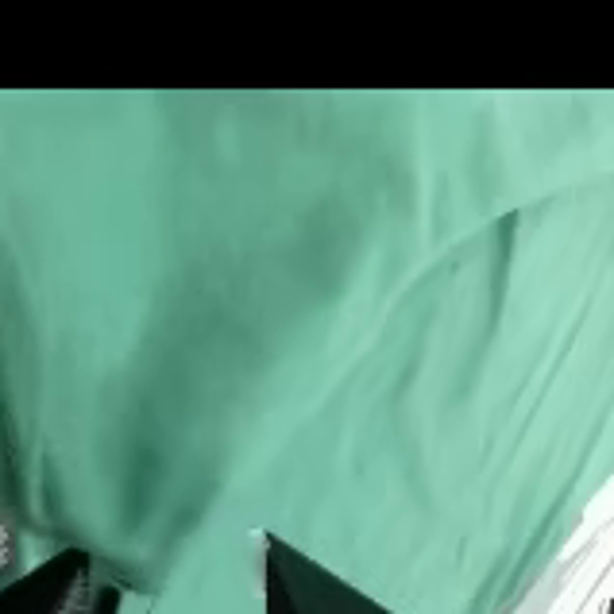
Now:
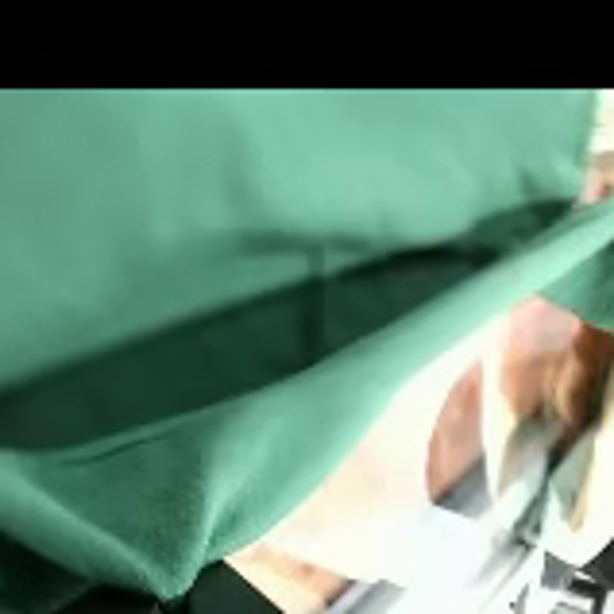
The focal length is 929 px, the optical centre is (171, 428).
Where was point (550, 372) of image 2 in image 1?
out of view
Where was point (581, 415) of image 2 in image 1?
out of view
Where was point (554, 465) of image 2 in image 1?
out of view
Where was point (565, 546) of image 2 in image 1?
out of view
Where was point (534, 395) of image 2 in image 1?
out of view
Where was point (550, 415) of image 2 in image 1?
out of view
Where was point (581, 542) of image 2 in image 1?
out of view
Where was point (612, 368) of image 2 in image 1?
out of view
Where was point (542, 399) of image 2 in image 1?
out of view
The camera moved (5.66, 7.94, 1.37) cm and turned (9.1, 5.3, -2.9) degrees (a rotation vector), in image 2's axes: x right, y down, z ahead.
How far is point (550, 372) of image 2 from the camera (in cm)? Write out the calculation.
In image 1: out of view, so can't triangulate
Depth by eye ≈ 79.7 cm
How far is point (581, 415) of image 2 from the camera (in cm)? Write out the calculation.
In image 1: out of view, so can't triangulate
Depth by eye ≈ 86.4 cm
